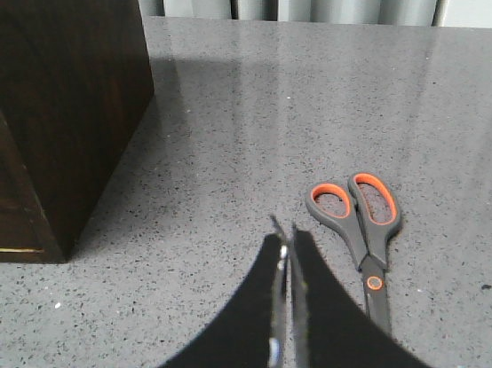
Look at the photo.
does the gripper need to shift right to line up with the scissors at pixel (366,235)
yes
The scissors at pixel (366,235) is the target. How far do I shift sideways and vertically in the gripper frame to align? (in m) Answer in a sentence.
To line the gripper up with the scissors at pixel (366,235) in its own frame, it should move 0.064 m right and 0.114 m down.
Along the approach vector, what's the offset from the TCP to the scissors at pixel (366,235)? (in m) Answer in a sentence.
Along where the gripper points, the separation between its tips and the scissors at pixel (366,235) is 0.195 m.
